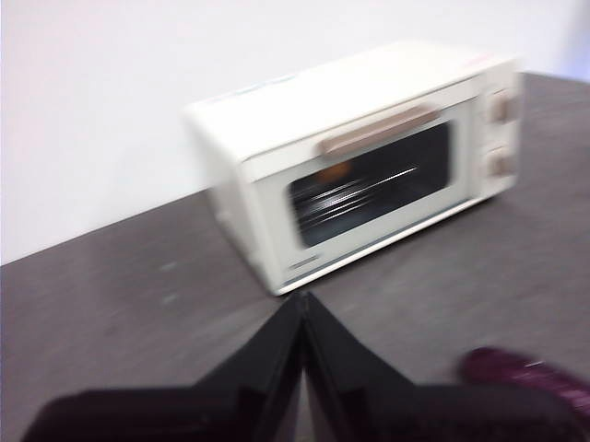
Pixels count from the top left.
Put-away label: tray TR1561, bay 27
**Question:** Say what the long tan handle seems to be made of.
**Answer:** It seems to be made of wood.

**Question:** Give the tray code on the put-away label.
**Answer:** TR1561

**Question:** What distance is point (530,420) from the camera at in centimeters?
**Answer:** approximately 5.1 cm

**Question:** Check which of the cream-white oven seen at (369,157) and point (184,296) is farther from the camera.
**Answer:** point (184,296)

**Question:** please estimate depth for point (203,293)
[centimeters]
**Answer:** approximately 54.6 cm

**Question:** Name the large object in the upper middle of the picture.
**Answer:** A toaster oven

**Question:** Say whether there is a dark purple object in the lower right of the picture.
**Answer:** Yes, there is

